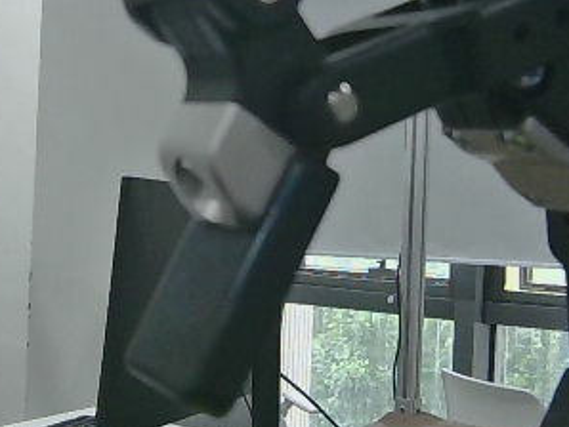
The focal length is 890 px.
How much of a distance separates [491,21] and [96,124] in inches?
99.14

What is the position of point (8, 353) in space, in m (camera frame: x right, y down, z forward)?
(-0.765, 0.389, 2.421)

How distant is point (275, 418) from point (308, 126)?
1127 mm

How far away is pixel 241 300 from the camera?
0.537 ft

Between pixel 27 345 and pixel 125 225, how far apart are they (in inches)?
59.47

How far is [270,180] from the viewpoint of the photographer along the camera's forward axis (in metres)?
0.162

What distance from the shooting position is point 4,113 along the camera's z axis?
247.1 cm

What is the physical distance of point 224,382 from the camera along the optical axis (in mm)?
165

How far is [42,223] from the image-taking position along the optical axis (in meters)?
2.443

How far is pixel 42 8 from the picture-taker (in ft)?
7.995

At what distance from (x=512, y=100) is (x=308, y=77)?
5.5 cm

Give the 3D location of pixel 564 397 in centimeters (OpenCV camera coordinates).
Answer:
(7.9, 5.2, 25.4)

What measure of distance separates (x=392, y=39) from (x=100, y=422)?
0.935 meters

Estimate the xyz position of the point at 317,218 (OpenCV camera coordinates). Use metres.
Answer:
(0.006, 0.001, 0.170)

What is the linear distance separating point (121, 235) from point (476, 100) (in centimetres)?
85.6

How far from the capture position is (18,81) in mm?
2455

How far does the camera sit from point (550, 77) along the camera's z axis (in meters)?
0.194

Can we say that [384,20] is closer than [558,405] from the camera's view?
Yes

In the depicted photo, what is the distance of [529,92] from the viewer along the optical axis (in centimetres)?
19.3

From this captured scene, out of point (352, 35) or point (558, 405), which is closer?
point (352, 35)
